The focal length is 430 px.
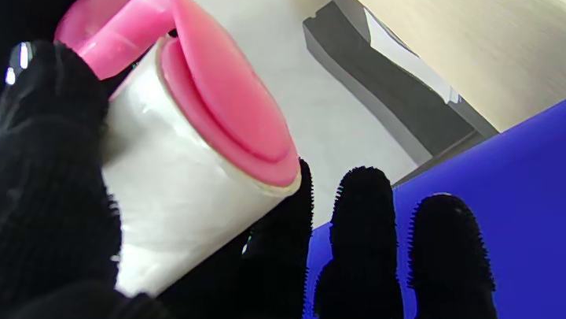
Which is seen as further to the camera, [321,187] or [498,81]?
[321,187]

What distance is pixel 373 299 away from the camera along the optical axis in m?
0.129

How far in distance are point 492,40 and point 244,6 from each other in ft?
1.742

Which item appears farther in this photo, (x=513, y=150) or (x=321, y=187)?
(x=321, y=187)

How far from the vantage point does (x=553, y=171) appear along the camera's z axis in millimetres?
260

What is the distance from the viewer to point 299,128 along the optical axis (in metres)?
0.698

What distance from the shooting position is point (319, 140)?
679mm

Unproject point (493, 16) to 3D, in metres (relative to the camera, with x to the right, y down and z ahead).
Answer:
(0.158, -0.109, 0.342)

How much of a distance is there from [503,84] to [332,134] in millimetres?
303

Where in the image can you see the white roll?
[177, 168]

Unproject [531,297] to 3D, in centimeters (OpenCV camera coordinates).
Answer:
(12.5, 6.9, 24.1)

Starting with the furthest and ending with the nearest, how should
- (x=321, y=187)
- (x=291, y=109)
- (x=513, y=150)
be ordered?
1. (x=291, y=109)
2. (x=321, y=187)
3. (x=513, y=150)

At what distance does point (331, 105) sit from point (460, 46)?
292 millimetres

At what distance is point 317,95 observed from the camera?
0.716m

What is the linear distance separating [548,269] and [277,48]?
603 mm

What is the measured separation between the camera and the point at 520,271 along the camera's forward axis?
246mm

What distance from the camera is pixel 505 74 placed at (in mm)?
385

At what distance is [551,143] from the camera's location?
0.874 feet
